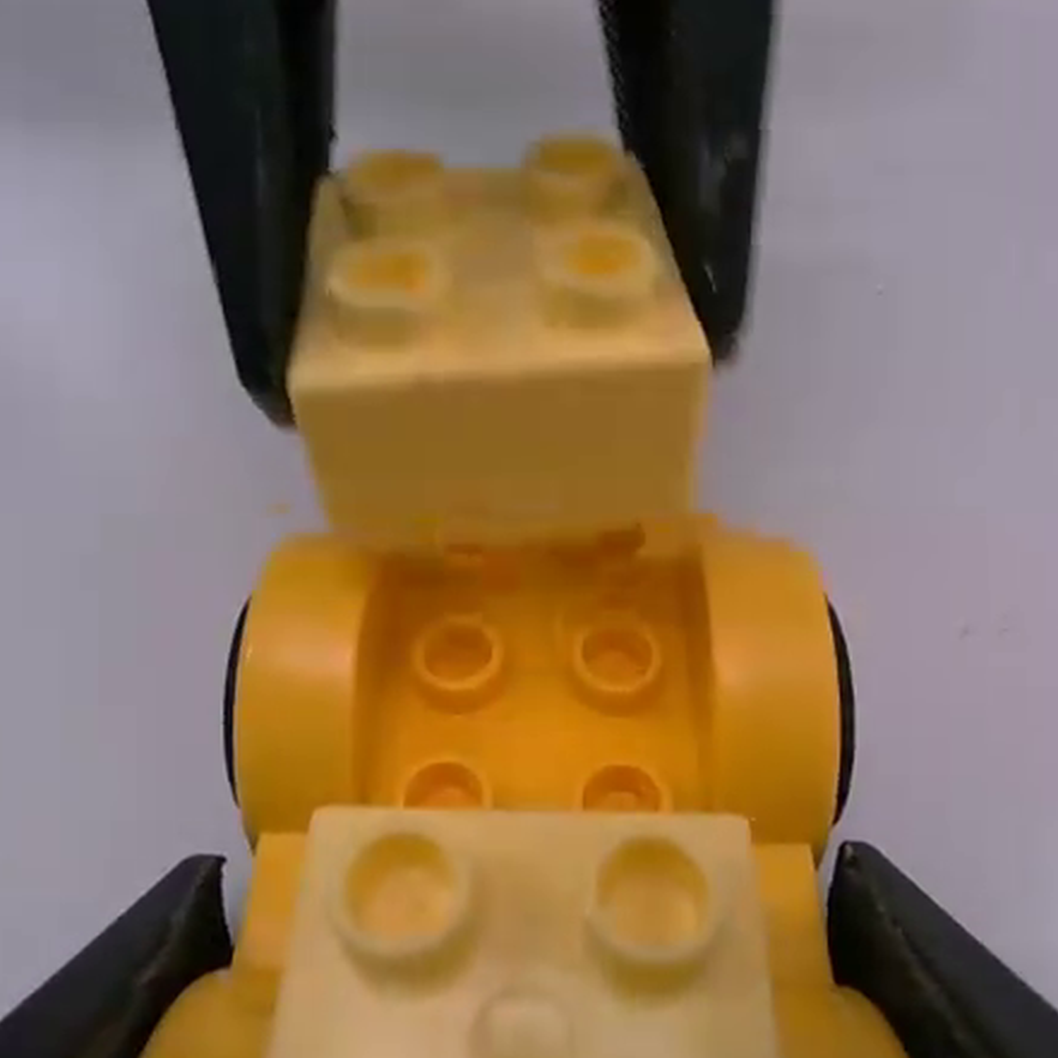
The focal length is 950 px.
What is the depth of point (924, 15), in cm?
24.8
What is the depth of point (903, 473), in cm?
14.2
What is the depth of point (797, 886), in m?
0.080
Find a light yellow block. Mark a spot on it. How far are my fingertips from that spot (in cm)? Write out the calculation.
Where the fingertips would meet: pixel (530, 907), depth ≈ 9.5 cm
Light yellow block: pixel (497, 382), depth ≈ 7.4 cm
Forward = object depth - fingertip depth = 7.4 - 9.5 = -2.1 cm
Right of the fingertips ≈ -0.3 cm
Down from the fingertips ≈ -4.9 cm
Distance = sqrt(forward^2 + right^2 + down^2) = sqrt((-2.1)^2 + (-0.3)^2 + (-4.9)^2) = 5.3 cm
